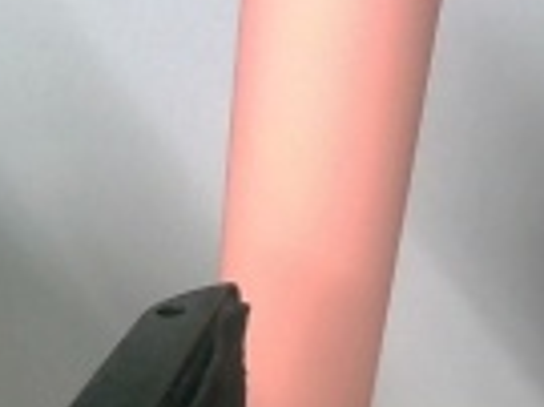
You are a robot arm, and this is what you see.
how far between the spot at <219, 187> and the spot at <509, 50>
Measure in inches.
3.7 in.
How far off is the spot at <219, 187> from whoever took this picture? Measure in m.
0.266 m.
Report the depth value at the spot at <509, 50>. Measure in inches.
9.8 in.
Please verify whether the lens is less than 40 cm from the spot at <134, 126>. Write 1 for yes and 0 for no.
1
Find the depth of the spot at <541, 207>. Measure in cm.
23.2 cm.
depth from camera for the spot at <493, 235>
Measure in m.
0.235 m.
